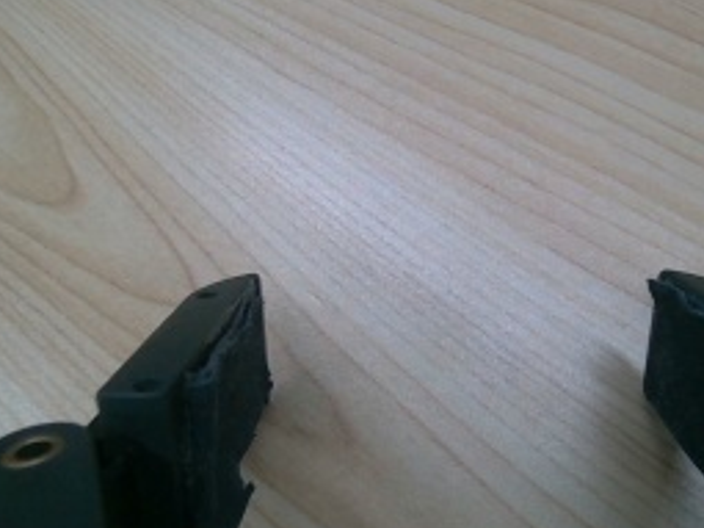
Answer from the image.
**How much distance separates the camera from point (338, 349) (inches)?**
about 4 inches

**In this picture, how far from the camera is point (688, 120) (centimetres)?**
about 13 centimetres

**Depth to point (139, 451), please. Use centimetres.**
about 6 centimetres

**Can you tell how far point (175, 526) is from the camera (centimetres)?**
about 7 centimetres

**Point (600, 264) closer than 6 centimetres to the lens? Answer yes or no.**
no

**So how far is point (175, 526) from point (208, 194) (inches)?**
about 3 inches

